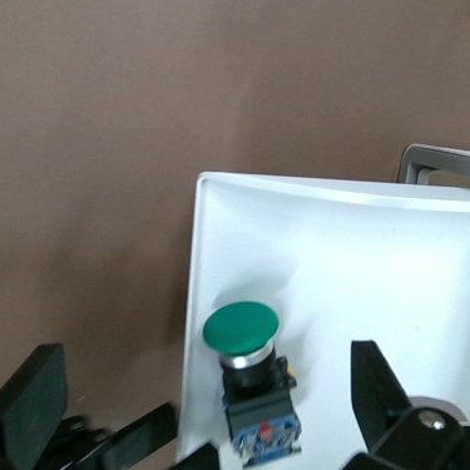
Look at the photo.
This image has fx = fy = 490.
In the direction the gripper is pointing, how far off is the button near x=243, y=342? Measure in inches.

2.5in.

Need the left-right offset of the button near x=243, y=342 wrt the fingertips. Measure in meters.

0.013m to the right.

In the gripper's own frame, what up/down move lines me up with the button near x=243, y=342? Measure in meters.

0.028m down.

